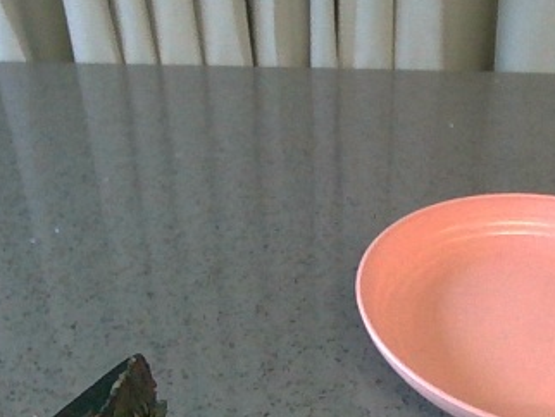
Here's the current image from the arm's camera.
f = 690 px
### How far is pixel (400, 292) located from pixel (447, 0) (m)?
0.438 m

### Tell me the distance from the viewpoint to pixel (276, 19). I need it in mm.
715 mm

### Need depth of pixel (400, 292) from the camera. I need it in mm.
354 mm

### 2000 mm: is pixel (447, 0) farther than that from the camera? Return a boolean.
false

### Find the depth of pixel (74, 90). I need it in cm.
69.8 cm

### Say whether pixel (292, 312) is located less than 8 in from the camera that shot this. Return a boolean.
false

